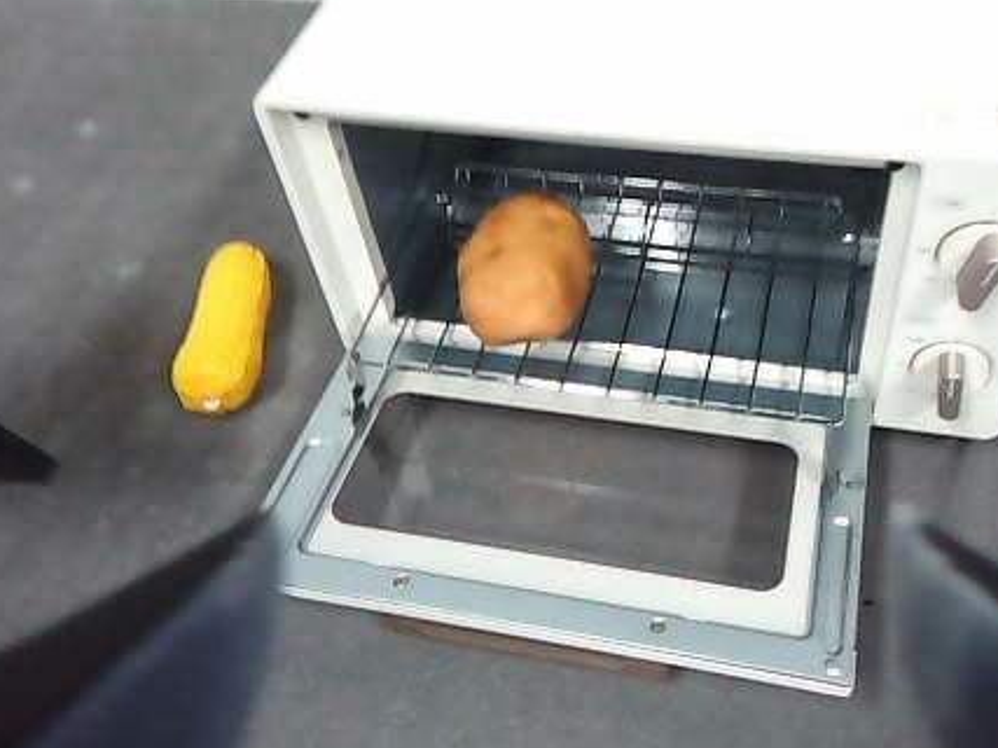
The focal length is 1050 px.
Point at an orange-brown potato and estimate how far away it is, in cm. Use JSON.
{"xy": [524, 260], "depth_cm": 49.5}
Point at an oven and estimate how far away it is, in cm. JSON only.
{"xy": [830, 232], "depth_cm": 64.5}
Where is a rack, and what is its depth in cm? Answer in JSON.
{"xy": [721, 302], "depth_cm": 61.9}
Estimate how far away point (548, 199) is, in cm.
52.5
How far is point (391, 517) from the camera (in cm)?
56.0
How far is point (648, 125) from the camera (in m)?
0.443
